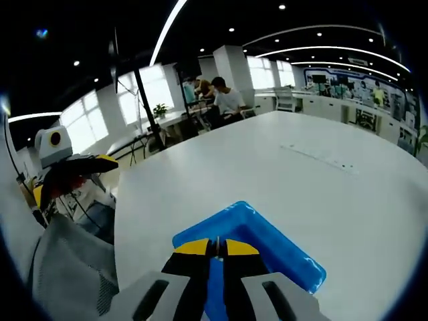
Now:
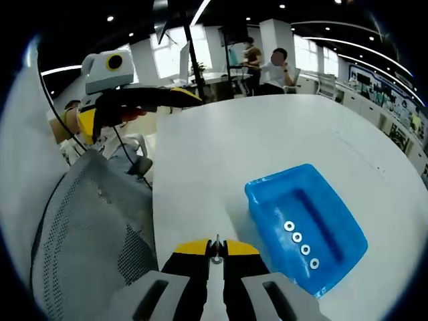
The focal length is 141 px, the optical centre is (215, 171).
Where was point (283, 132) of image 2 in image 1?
[231, 165]
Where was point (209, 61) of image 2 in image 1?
[171, 100]
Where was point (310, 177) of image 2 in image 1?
[247, 214]
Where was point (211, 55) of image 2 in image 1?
[172, 94]
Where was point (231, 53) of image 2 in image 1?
[186, 90]
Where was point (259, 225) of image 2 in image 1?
hidden
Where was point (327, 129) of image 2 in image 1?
[280, 147]
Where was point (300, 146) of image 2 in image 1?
[247, 177]
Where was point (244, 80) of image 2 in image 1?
[203, 114]
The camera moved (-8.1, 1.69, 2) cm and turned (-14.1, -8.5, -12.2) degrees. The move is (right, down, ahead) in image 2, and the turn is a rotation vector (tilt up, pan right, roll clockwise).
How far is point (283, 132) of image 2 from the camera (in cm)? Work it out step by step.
Match in image 1: (231, 165)
Lens distortion: too large to triangulate
Depth by eye ≈ 36.7 cm
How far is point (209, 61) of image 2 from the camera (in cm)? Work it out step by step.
Match in image 1: (171, 100)
Lens distortion: too large to triangulate
Depth by eye ≈ 315.3 cm
